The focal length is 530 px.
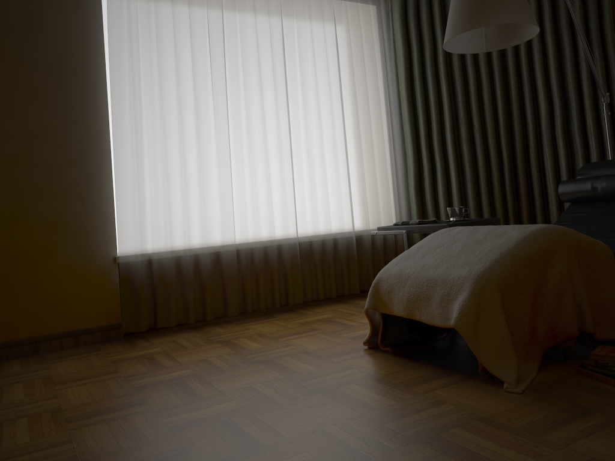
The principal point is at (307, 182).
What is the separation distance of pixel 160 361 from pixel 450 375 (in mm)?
1337

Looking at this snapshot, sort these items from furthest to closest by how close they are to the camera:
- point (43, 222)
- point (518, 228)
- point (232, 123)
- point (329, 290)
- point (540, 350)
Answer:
point (329, 290), point (232, 123), point (43, 222), point (518, 228), point (540, 350)

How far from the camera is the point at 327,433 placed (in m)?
1.53

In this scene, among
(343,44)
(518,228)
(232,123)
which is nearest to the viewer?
(518,228)

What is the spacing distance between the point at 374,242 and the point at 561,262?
1.96 metres

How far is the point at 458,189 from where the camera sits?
12.8 feet

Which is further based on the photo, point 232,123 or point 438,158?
point 438,158

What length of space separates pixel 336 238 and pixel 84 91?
74.7 inches

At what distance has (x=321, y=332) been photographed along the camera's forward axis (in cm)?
280

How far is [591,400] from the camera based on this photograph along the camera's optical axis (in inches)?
63.4

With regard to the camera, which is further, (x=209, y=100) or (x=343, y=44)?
(x=343, y=44)

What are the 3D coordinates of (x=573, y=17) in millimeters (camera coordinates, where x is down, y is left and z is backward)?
(-981, -1573, -3140)

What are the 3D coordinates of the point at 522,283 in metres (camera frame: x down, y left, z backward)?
(0.37, -0.79, -1.94)

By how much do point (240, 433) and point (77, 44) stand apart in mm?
2449

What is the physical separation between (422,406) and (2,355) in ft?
7.37

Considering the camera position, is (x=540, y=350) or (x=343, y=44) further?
(x=343, y=44)

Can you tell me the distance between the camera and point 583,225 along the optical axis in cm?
279

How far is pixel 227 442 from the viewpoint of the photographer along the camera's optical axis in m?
1.52

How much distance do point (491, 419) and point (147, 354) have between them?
175cm

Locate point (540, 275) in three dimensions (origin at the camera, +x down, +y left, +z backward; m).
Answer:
(0.35, -0.88, -1.99)

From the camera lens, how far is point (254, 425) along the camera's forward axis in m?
1.63

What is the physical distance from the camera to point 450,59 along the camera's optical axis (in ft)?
13.1

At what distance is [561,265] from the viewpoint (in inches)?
80.0
